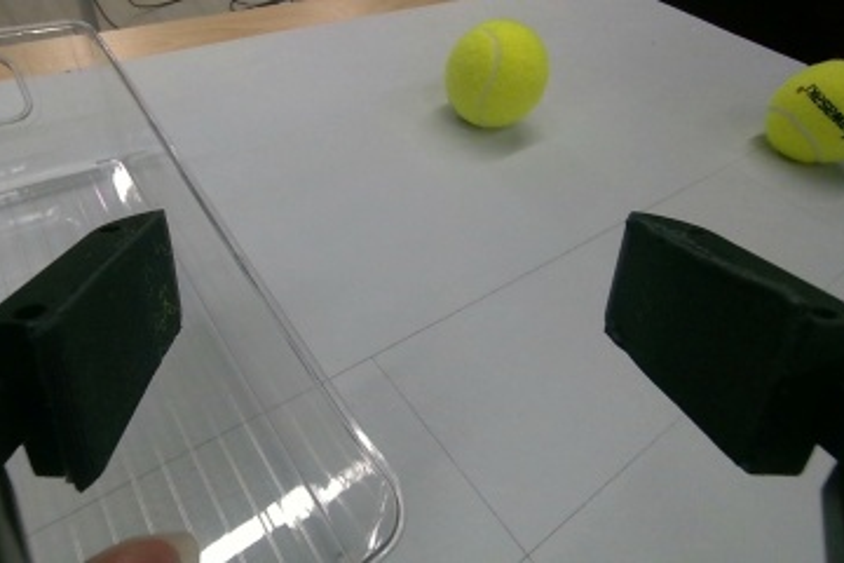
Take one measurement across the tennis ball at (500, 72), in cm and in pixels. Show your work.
Physical size: about 6.1 cm
Edges: (446, 72), (547, 72)
Apparent size = 547 - 446 = 101 px
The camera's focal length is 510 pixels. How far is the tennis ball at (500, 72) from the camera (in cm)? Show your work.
Depth = focal length * physical size / apparent size = 510 * 6.1 / 101 = 30.8 cm
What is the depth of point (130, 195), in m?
0.26
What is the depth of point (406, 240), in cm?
26.5
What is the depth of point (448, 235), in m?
0.27
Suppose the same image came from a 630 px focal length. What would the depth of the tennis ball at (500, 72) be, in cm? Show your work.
Depth = focal length * physical size / apparent size = 630 * 6.1 / 101 = 38.0 cm
